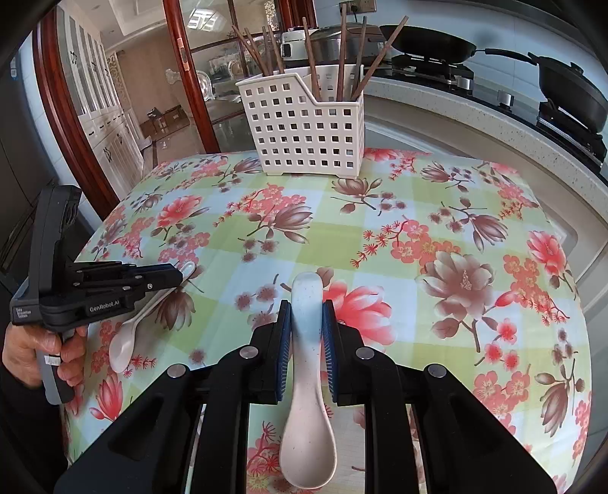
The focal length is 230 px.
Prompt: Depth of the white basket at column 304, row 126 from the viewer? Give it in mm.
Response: Depth: 255 mm.

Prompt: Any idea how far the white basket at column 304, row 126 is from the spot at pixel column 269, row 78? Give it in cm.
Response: Estimated: 7.4 cm.

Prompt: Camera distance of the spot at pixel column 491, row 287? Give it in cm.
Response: Approximately 16.5 cm.

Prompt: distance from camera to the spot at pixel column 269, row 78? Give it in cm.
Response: 21.0 cm or so.

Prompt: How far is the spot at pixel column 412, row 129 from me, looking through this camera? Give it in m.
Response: The depth is 0.435 m.

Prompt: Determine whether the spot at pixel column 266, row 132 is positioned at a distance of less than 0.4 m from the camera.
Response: yes

